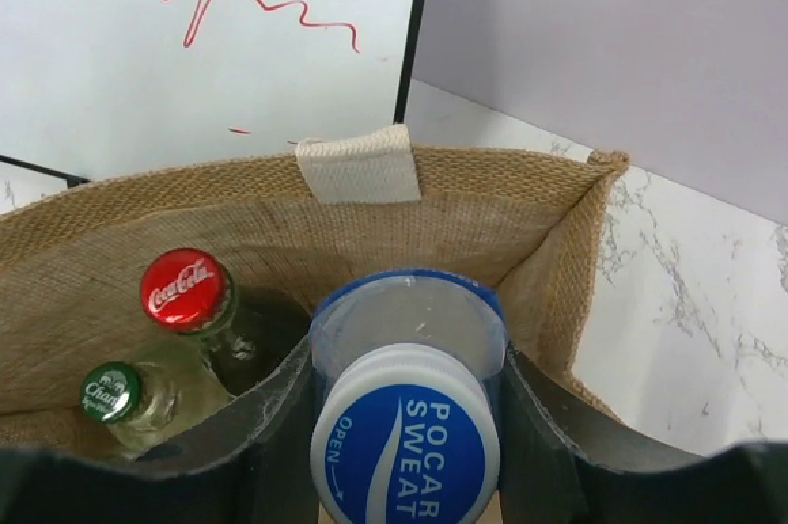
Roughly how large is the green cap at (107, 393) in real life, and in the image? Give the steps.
True span ≈ 2.6 cm
Edges: (80, 393), (140, 393)
Span in pixels = 140 − 80 = 60 px
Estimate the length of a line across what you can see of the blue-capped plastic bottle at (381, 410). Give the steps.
True span ≈ 3.2 cm
Edges: (322, 410), (491, 410)
Span in pixels = 491 − 322 = 169 px
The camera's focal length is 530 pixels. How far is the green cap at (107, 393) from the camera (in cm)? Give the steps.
Depth = focal length × true span / span in pixels = 530 × 2.6 / 60 = 23.0 cm
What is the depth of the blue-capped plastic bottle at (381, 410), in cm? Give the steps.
Depth = focal length × true span / span in pixels = 530 × 3.2 / 169 = 10.0 cm
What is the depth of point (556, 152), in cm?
46.1
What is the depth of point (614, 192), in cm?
45.3
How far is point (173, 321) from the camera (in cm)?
17.4
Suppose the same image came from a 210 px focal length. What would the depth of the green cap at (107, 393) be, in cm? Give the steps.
Depth = focal length × true span / span in pixels = 210 × 2.6 / 60 = 9.1 cm
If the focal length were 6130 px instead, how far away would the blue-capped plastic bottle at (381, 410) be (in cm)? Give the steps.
Depth = focal length × true span / span in pixels = 6130 × 3.2 / 169 = 116.1 cm
